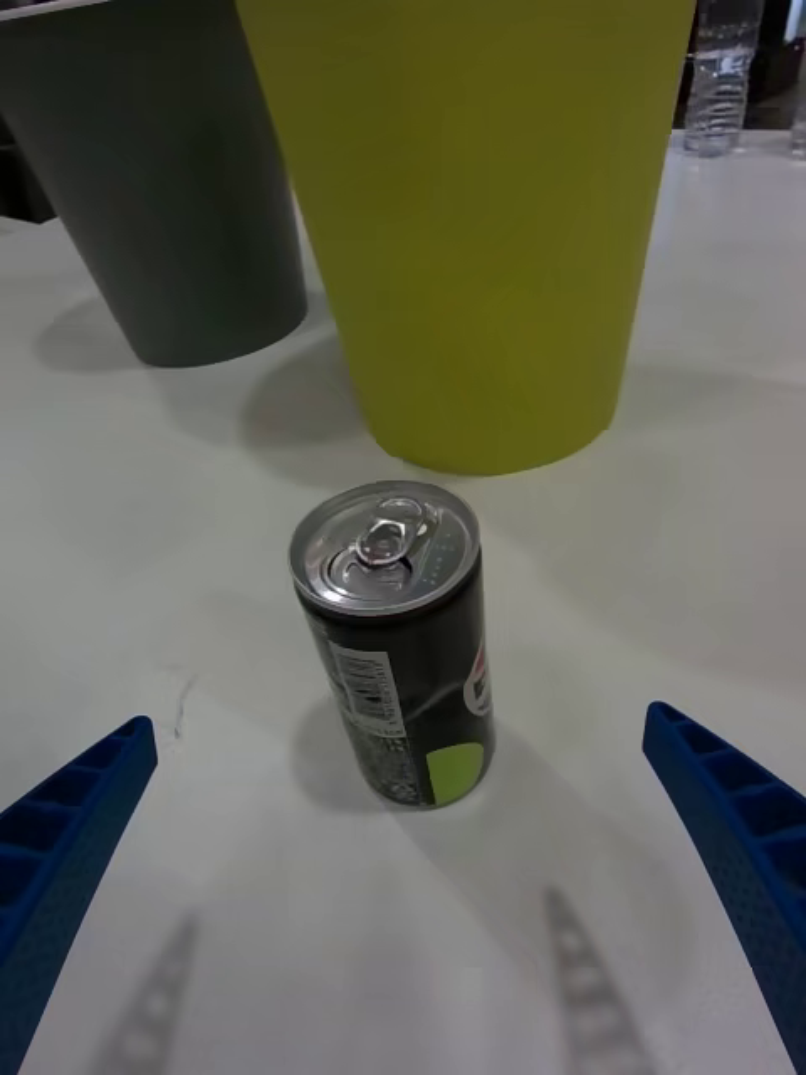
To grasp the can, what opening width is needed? About 1.8 inches, judging by the image.
